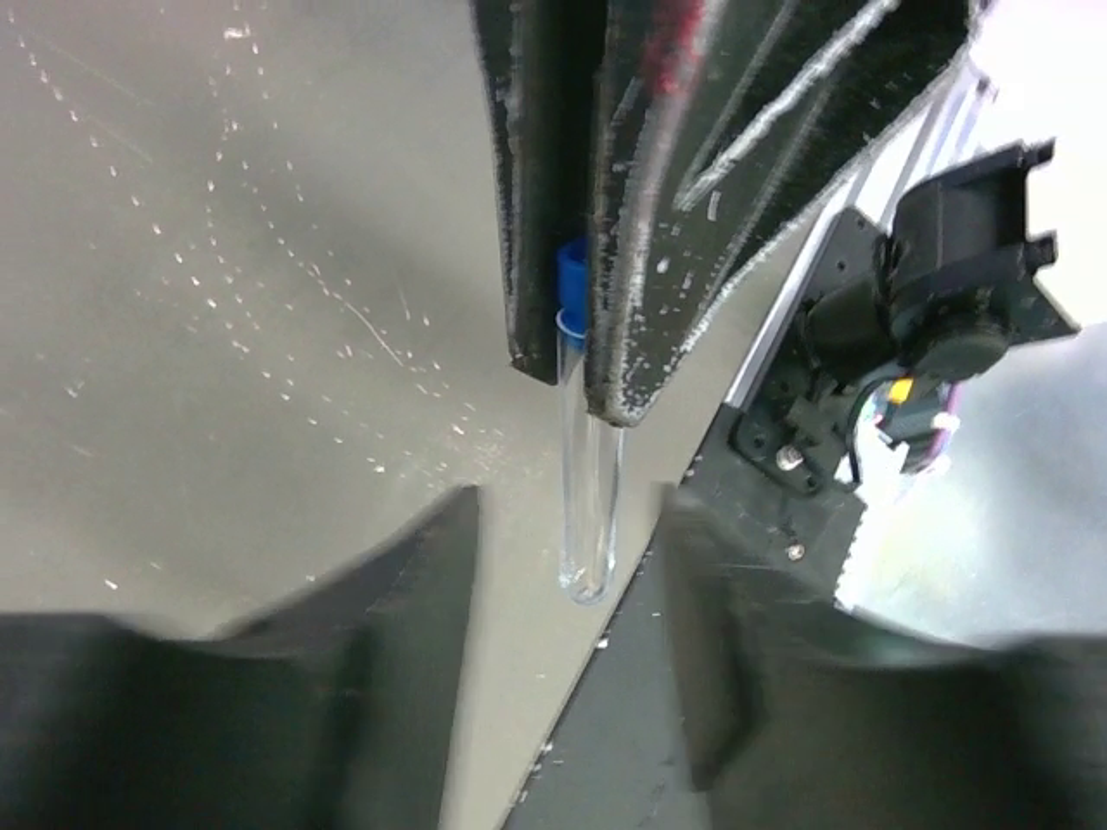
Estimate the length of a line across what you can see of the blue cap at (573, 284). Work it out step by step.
Actual size ≈ 1.5 cm
Endpoints: (573, 241), (573, 338)
Size in the image = 338 - 241 = 97 px
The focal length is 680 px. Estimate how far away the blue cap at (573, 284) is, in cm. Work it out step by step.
Distance = focal length × actual size / size in the image = 680 × 1.5 / 97 = 10.5 cm
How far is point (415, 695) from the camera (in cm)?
8.8
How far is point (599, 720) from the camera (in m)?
0.321
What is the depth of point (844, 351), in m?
0.376
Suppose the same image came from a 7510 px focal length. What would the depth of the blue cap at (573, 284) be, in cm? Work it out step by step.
Distance = focal length × actual size / size in the image = 7510 × 1.5 / 97 = 116.1 cm
